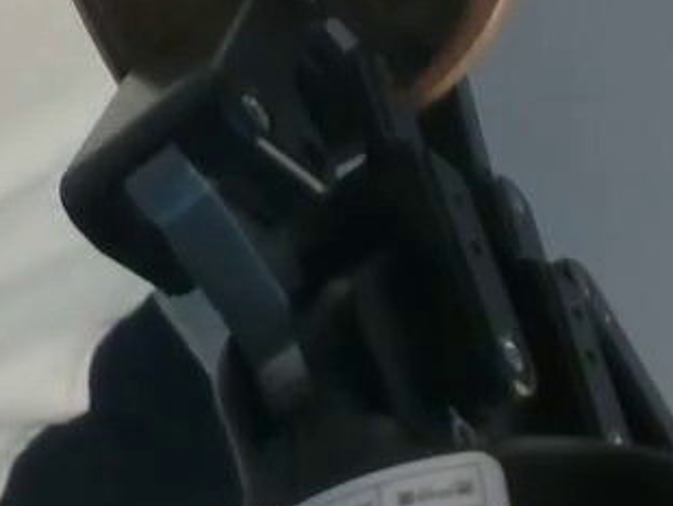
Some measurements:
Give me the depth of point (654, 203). 1069mm
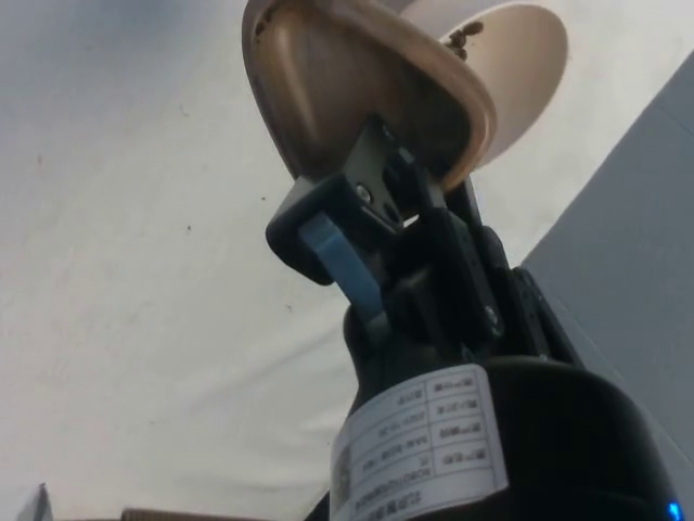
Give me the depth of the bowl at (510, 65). 394mm
